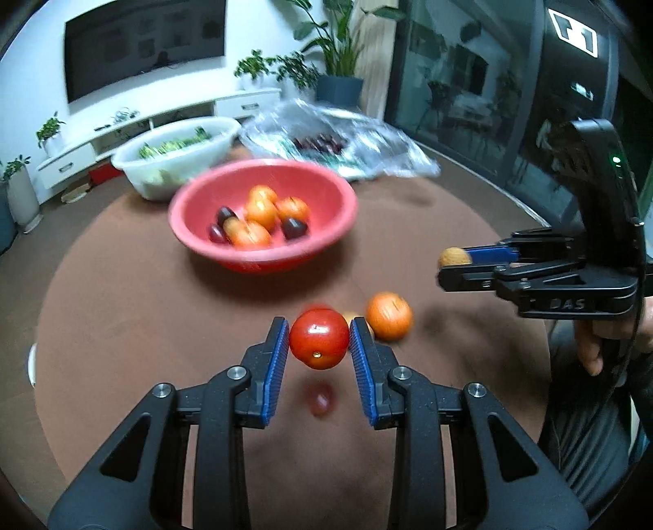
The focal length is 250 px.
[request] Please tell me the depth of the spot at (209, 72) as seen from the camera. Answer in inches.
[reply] 58.1
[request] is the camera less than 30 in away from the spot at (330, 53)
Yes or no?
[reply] No.
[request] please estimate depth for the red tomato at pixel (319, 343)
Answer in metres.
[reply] 0.111
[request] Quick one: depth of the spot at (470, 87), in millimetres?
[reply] 1591
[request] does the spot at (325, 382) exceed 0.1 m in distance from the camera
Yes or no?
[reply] Yes.
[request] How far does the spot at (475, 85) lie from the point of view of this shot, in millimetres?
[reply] 1534
